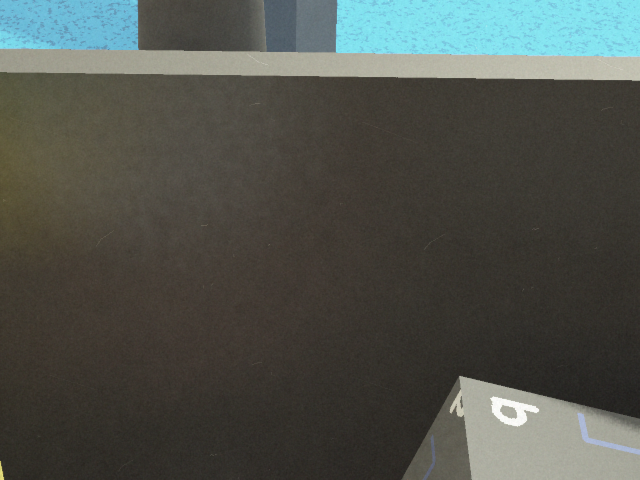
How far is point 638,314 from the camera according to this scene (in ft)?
1.024

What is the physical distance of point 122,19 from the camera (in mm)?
2012

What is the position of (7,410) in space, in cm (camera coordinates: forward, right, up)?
(32.9, -7.3, -4.0)

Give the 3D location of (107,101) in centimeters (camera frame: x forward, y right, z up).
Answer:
(27.7, -4.2, 2.7)

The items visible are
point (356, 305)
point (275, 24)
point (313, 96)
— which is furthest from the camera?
point (275, 24)

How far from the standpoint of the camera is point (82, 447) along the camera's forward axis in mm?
337

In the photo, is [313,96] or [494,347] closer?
[313,96]

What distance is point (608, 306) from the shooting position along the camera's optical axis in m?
0.311

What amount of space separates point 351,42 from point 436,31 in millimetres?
126

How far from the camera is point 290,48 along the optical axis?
1.753 meters

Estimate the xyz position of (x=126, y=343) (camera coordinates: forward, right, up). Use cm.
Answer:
(31.6, -4.3, -2.3)

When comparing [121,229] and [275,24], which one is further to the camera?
[275,24]

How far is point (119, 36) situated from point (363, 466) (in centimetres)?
169.3

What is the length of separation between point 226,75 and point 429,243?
5.9cm

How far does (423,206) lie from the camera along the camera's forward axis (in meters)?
0.293

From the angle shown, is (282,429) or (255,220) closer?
(255,220)

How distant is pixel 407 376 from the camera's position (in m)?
0.323

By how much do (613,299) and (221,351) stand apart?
8.8 centimetres

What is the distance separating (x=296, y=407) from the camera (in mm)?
329

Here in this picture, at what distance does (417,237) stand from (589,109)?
0.046 m

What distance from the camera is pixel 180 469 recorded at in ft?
1.121

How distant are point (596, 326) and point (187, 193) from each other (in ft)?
0.315

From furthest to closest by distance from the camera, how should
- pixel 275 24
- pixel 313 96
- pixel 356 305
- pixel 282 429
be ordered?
pixel 275 24 > pixel 282 429 > pixel 356 305 > pixel 313 96
